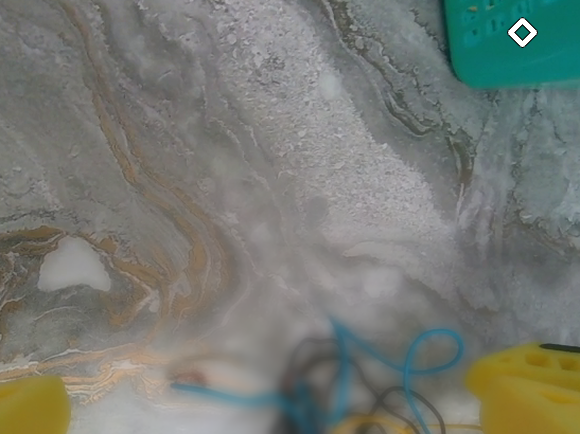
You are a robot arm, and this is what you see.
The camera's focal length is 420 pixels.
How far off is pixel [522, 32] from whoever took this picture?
175 millimetres
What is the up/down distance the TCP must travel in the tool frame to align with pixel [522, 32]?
77 millimetres up
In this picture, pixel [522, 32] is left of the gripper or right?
right
